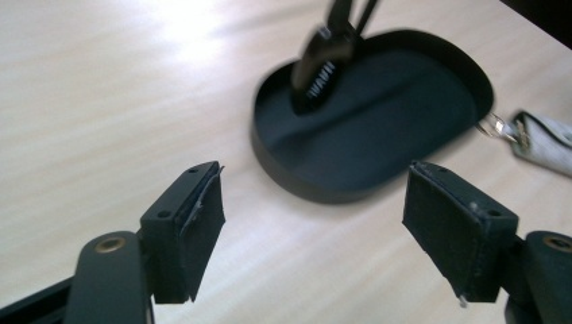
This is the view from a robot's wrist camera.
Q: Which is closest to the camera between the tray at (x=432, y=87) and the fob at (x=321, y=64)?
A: the fob
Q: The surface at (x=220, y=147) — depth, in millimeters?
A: approximately 264 mm
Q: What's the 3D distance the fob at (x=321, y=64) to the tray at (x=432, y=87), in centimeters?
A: approximately 21.0 cm
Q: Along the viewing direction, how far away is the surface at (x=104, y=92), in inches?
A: approximately 10.7 in
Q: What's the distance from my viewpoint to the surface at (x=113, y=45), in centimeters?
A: approximately 30.3 cm
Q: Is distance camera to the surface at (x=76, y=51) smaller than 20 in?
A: yep
